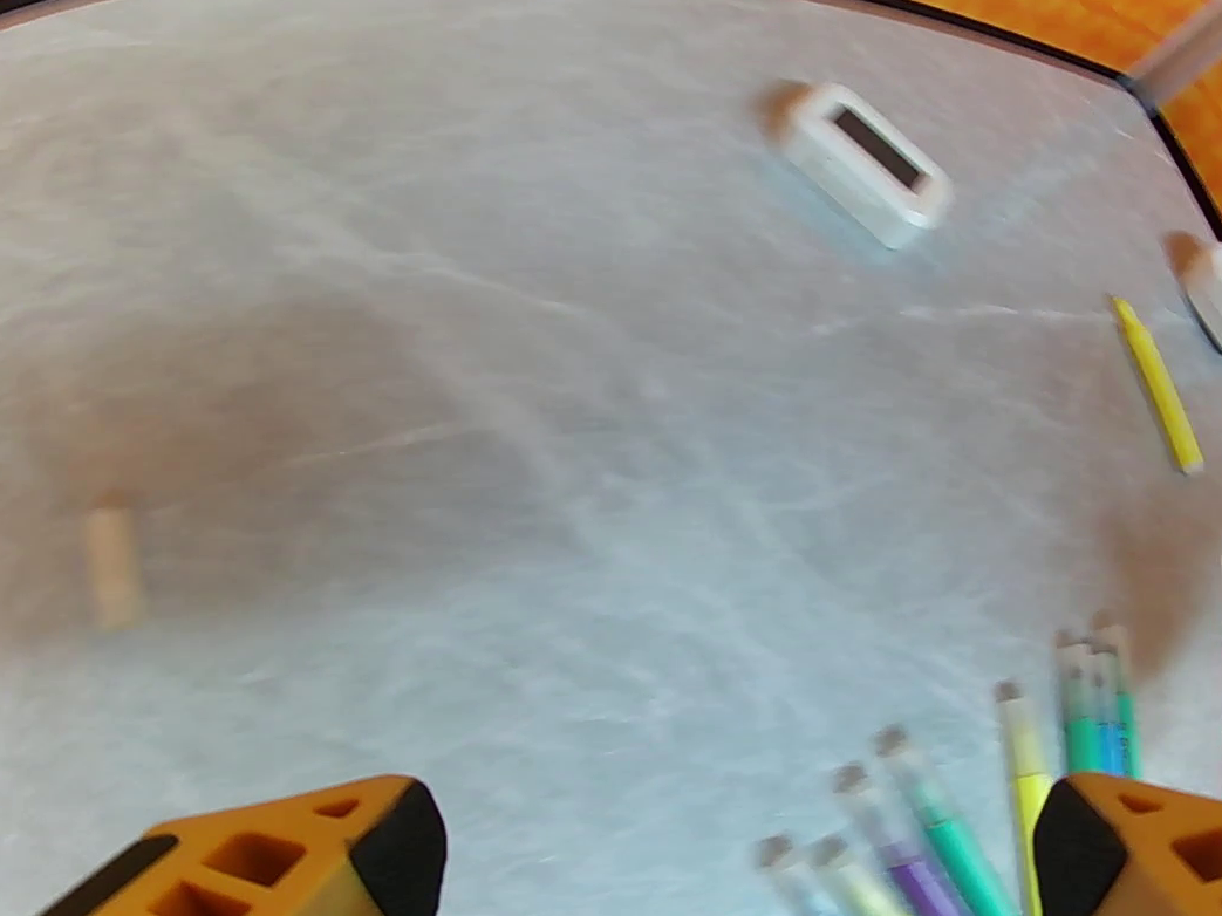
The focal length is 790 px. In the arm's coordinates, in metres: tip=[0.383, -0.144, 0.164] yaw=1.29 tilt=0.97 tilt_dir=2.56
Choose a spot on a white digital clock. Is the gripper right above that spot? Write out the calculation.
White digital clock: pixel (835, 139)
Where the gripper would land: (486, 770)
Offset right in the picture ≈ 0.131 m
Offset up in the picture ≈ 0.278 m
Picture right, in the arm's axes = (cos(yaw), sin(yaw)) = (cos(1.29), sin(1.29)) = (0.277, 0.961)
Picture up, in the arm's axes = (-sin(yaw), cos(yaw)) = (-0.961, 0.277)
Move = offset right * picture right + offset up * picture up = 0.131 * (0.277, 0.961) + 0.278 * (-0.961, 0.277) = (-0.231, 0.203) m
Target = tip + move = (0.383, -0.144) + (-0.231, 0.203) = (0.152, 0.059) m
Distance to move = sqrt((-0.231)^2 + 0.203^2) = 0.308 m
Lined up (within 0.02 m)? 0.308 >= 0.02, so no
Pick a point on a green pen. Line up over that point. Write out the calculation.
Green pen: pixel (950, 839)
Where the gripper would land: (486, 770)
Offset right in the picture ≈ 0.171 m
Offset up in the picture ≈ -0.032 m
Picture right, in the arm's axes = (cos(yaw), sin(yaw)) = (cos(1.29), sin(1.29)) = (0.277, 0.961)
Picture up, in the arm's axes = (-sin(yaw), cos(yaw)) = (-0.961, 0.277)
Move = offset right * picture right + offset up * picture up = 0.171 * (0.277, 0.961) + (-0.032) * (-0.961, 0.277) = (0.078, 0.155) m
Target = tip + move = (0.383, -0.144) + (0.078, 0.155) = (0.461, 0.011) m
Distance to move = sqrt(0.078^2 + 0.155^2) = 0.174 m
Lined up before moving (within 0.02 m)? 0.174 >= 0.02, so no
